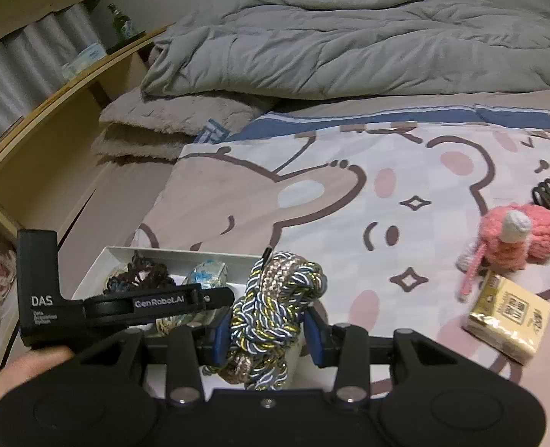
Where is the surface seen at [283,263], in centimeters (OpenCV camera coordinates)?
(0.4, 1.9, 13.7)

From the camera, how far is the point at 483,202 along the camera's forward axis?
263 millimetres

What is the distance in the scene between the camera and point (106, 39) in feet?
3.099

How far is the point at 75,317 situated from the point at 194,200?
321mm

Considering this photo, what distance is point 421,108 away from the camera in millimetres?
433

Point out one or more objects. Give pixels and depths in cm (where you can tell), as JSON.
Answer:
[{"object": "yellow packet", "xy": [508, 318], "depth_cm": 15.8}, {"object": "grey quilt", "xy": [341, 43], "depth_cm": 51.3}, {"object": "wooden shelf", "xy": [49, 106], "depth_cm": 52.6}, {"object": "pink crochet doll", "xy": [516, 241]}, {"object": "cartoon-print sheet", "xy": [341, 215], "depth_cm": 33.1}]

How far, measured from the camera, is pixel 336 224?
1.063 feet

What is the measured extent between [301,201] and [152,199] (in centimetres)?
34.7

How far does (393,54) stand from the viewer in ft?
1.558

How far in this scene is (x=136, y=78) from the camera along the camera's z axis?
86.2 centimetres

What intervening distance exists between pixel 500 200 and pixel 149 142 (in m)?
0.717

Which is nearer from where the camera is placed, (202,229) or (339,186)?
(339,186)

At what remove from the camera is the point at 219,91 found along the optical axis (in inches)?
23.70

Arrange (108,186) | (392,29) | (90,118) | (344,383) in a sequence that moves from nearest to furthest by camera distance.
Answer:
(344,383)
(392,29)
(108,186)
(90,118)

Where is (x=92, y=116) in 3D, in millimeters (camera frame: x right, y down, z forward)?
(-702, -432, 887)

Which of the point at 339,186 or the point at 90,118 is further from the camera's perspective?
the point at 90,118

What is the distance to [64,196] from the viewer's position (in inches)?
29.35

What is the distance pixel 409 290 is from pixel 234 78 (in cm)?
52.6
